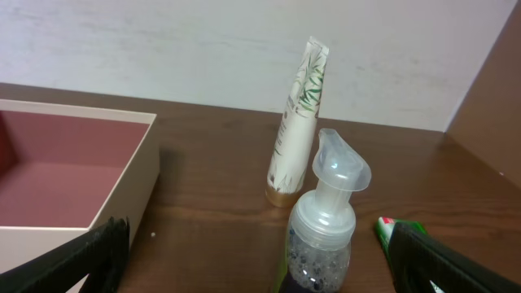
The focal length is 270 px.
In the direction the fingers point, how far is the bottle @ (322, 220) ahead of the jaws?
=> Around 6.0 cm to go.
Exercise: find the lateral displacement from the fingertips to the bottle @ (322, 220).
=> Something like 4.0 cm to the right.
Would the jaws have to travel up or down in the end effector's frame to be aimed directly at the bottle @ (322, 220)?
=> Move down.
